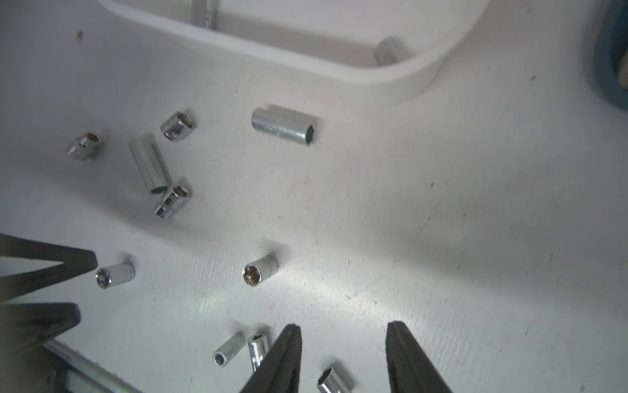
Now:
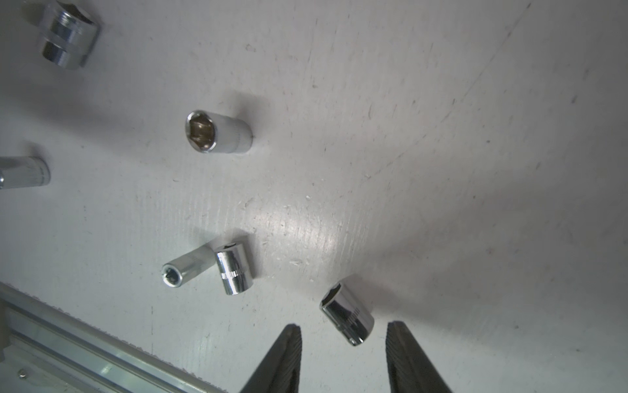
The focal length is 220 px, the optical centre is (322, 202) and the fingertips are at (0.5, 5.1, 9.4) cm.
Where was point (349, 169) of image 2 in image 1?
[337, 291]
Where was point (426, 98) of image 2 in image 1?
[380, 256]
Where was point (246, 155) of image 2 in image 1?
[273, 277]
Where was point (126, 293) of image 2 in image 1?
[174, 365]
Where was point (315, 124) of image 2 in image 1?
[317, 263]
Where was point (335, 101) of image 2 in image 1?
[329, 252]
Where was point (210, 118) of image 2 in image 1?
[257, 267]
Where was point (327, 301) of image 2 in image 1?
[322, 381]
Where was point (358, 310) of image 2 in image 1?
[343, 387]
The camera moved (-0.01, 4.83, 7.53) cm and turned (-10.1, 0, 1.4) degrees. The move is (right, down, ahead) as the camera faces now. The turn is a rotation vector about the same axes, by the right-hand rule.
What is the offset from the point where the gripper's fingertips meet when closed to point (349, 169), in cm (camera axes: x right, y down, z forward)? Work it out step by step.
Same point in image 1: (337, 291)
Lens distortion: small, but non-square pixels can throw off triangulation
Depth by eye ≈ 10.4 cm
Right of the camera = (x - centre x) × depth / focal length = (349 - 322) × 10.4 / 220 = 1.3 cm
Down from the camera = (y - centre y) × depth / focal length = (169 - 202) × 10.4 / 220 = -1.6 cm
Offset = (right, down, depth) - fingertips = (1.3, -1.6, 10.4) - (0.5, 5.1, 9.4) = (0.8, -6.7, 1.0) cm
Between the fingers? no
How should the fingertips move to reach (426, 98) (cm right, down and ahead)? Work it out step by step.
Same point in image 1: (380, 256)
Lens distortion: small, but non-square pixels can throw off triangulation
Depth by eye ≈ 9.2 cm
Right of the camera ≈ 4.3 cm
Down from the camera ≈ -4.1 cm
Offset = (right, down, depth) - fingertips = (4.3, -4.1, 9.2) - (0.5, 5.1, 9.4) = (3.8, -9.2, -0.2) cm
Between the fingers? no
